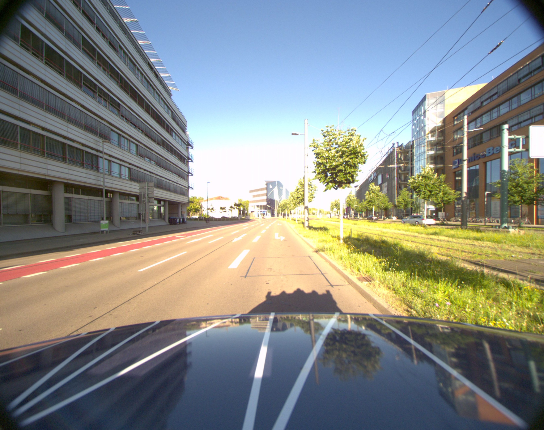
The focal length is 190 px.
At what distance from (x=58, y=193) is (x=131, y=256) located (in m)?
12.0

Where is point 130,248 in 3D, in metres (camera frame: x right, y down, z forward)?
(-8.27, 1.84, 11.06)

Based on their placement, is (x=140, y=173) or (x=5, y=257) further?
(x=140, y=173)

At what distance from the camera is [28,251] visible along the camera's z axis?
10286 millimetres

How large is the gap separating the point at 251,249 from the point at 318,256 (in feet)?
11.9

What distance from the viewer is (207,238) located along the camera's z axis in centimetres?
1492

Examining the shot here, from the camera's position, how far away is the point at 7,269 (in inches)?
278

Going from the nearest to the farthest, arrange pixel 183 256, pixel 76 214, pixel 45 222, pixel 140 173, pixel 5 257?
pixel 183 256
pixel 5 257
pixel 45 222
pixel 76 214
pixel 140 173

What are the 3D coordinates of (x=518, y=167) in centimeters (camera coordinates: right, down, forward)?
(2720, -552, 2113)

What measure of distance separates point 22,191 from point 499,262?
25.8 m

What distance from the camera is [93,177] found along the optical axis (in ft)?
56.0

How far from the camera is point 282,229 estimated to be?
21936 millimetres

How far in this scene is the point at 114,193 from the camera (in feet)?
67.2

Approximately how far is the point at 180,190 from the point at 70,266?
32332mm

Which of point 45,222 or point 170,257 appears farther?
point 45,222

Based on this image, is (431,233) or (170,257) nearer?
(170,257)

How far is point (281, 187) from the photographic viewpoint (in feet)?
247

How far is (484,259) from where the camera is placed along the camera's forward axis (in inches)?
285

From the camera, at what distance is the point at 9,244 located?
11.5 m

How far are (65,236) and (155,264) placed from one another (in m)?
14.1

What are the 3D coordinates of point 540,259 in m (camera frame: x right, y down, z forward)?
(10.06, 1.60, 7.19)

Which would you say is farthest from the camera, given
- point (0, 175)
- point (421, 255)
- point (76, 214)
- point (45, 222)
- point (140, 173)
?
point (140, 173)

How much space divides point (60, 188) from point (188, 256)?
48.0 feet
